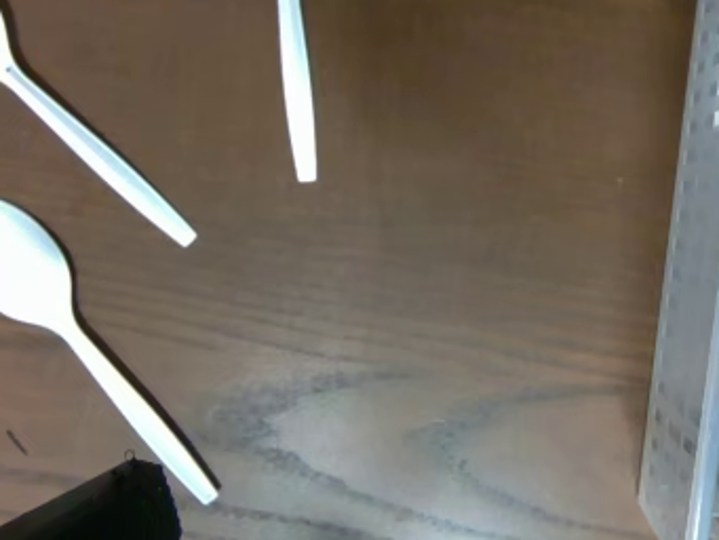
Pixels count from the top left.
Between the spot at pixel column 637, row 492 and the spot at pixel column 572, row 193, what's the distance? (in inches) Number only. 6.0
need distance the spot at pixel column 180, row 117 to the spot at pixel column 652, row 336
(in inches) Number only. 9.5
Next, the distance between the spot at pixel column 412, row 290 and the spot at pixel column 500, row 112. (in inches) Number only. 3.6
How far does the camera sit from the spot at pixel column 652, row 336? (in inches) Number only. 12.4
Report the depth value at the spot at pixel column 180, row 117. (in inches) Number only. 12.6
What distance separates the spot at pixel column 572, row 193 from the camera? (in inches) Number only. 12.2
